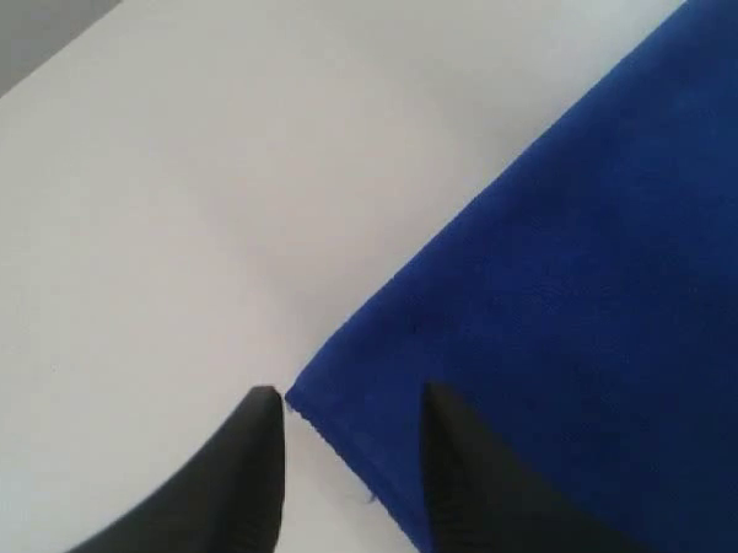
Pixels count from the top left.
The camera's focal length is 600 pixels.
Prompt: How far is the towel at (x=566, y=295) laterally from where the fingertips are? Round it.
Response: right: 0.07 metres

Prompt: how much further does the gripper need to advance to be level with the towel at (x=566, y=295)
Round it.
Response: about 0.08 metres

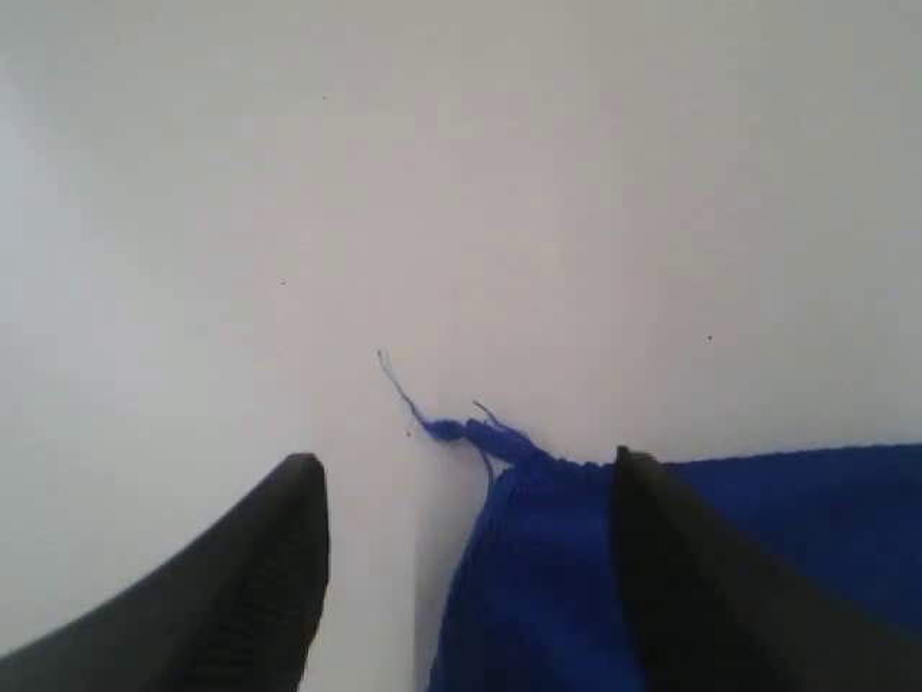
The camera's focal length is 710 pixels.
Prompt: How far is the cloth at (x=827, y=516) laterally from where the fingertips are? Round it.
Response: right: 0.08 metres

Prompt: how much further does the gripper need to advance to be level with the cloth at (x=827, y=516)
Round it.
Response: about 0.04 metres

